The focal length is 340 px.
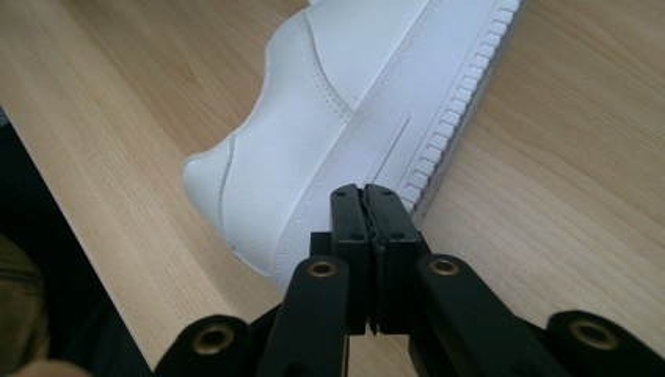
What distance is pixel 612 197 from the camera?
0.615ft

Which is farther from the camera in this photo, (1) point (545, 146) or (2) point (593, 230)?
(1) point (545, 146)

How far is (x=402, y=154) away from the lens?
0.12 meters

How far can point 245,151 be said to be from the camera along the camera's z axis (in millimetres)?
134

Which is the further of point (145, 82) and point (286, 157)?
point (145, 82)

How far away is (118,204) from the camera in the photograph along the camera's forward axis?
216mm

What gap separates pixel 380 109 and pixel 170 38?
0.746 ft

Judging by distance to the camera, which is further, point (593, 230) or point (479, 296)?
point (593, 230)

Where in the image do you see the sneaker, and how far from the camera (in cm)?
(330, 101), 12.9 cm

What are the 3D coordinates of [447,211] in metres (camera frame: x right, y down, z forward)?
(0.066, 0.013, 0.195)

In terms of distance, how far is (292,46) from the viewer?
146 mm

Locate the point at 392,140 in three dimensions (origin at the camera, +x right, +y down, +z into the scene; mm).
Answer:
(21, -17, 120)

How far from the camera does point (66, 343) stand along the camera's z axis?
262 millimetres

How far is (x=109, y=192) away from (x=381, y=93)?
0.19 metres

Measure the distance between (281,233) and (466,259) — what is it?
110mm

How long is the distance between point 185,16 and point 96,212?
17.3cm

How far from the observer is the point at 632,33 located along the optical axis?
22.7cm

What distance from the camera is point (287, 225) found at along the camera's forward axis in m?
0.12
